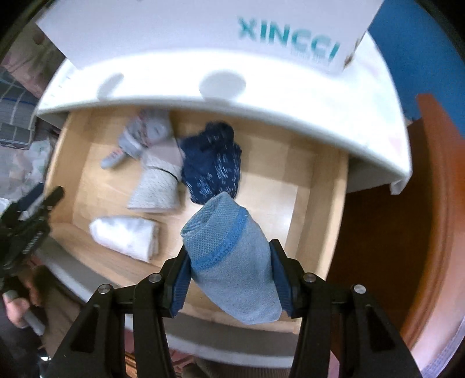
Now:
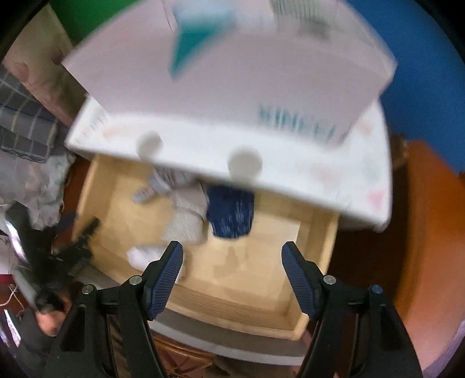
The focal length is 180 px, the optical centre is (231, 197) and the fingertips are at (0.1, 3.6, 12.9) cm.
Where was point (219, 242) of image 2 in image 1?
[198, 208]
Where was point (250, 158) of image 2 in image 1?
[229, 78]
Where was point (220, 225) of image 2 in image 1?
[198, 186]
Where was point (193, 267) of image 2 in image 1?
[167, 242]
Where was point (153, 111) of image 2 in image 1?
[118, 51]
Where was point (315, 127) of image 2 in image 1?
[312, 46]
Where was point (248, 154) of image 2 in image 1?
[227, 73]
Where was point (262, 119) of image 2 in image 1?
[245, 37]
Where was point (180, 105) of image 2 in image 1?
[145, 35]
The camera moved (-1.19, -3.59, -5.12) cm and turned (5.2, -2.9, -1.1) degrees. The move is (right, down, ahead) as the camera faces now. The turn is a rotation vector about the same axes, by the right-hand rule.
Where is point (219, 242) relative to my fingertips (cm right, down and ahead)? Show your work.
Match in image 1: (198, 208)
Lens distortion: small
Without the rotation = (198, 208) rotated by (-5.2, 2.9, 1.1) degrees = (207, 224)
Disparity in y = 224 - 242 = -18 px
Pixels from centre = 224 - 197 = 27 px
Depth = (focal length * move down - pixels from centre * move ahead) / disparity = (180 * (-3.59) - 27 * (-5.12)) / (-18) = (-646.2 - (-138.24)) / (-18) = -507.96 / (-18) = 28.2 cm
Right of the camera = (x - centre x) * depth / focal length = (219 - 231) * 28.2 / 180 = -1.9 cm
Down from the camera = (y - centre y) * depth / focal length = (242 - 197) * 28.2 / 180 = 7.0 cm
From the fingertips = (right, down, depth) - fingertips = (-1.9, 7.0, 28.2) - (0.1, 3.6, 12.9) = (-2.0, 3.4, 15.3) cm
Between the fingers? no
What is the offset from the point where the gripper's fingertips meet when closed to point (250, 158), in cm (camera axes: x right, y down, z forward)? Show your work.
Match in image 1: (229, 78)
Lens distortion: too large to triangulate
Depth ~ 16.6 cm
Right of the camera = (x - centre x) * depth / focal length = (250 - 231) * 16.6 / 180 = 1.8 cm
Down from the camera = (y - centre y) * depth / focal length = (158 - 197) * 16.6 / 180 = -3.6 cm
From the fingertips = (right, down, depth) - fingertips = (1.8, -3.6, 16.6) - (0.1, 3.6, 12.9) = (1.7, -7.2, 3.7) cm
Between the fingers? no
